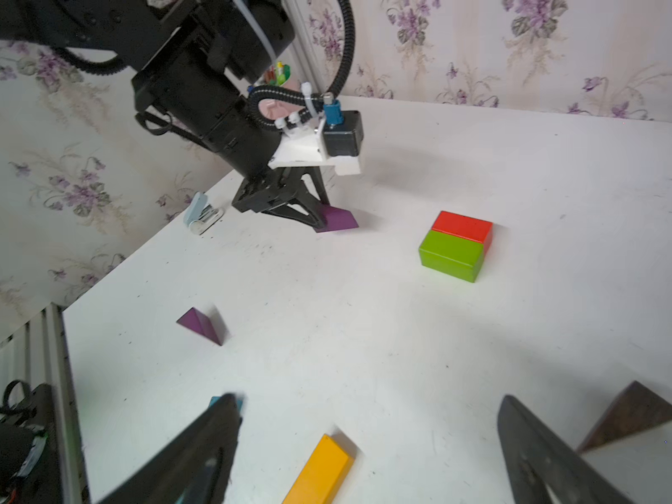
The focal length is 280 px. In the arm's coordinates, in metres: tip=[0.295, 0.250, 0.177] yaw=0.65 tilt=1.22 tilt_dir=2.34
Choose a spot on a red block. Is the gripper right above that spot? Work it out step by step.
Red block: pixel (468, 228)
Where the gripper would land: (429, 475)
Error right in the image: about 0.075 m
Error up in the image: about 0.194 m
Image right, in the arm's axes = (cos(yaw), sin(yaw)) = (cos(0.65), sin(0.65)) = (0.796, 0.605)
Image up, in the arm's axes = (-sin(yaw), cos(yaw)) = (-0.605, 0.796)
Move = error right * image right + error up * image up = 0.075 * (0.796, 0.605) + 0.194 * (-0.605, 0.796) = (-0.058, 0.200) m
Target = tip + move = (0.295, 0.250) + (-0.058, 0.200) = (0.237, 0.450) m
Distance to move = sqrt((-0.058)^2 + 0.200^2) = 0.208 m
Lined up (within 0.02 m)? 0.208 >= 0.02, so no
